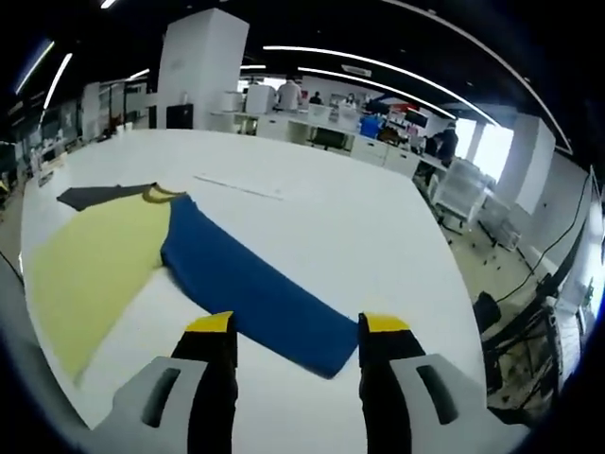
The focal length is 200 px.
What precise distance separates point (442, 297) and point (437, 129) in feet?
21.99

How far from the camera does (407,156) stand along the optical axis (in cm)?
191.7

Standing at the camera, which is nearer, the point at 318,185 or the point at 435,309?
the point at 435,309

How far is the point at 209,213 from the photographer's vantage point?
37.8 centimetres

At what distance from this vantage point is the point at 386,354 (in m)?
0.06

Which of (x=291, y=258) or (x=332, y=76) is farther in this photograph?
(x=332, y=76)

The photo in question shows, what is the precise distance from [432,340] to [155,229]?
0.50 m

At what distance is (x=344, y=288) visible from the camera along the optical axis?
0.917 ft

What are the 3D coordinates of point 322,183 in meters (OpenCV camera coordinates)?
(0.073, -0.135, 0.594)

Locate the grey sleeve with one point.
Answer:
(91, 195)

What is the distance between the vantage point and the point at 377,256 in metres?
0.35

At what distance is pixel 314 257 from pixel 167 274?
0.761ft

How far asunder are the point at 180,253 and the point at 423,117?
5.44 m

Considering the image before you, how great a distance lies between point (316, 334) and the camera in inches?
8.37

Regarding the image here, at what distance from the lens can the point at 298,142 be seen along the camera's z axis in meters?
2.68

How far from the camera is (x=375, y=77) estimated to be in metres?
4.57

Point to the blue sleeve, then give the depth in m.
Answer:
[250,284], 0.258 m

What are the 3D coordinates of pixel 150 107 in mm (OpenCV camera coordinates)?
(-2685, -2183, 2381)

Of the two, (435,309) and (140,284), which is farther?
(435,309)
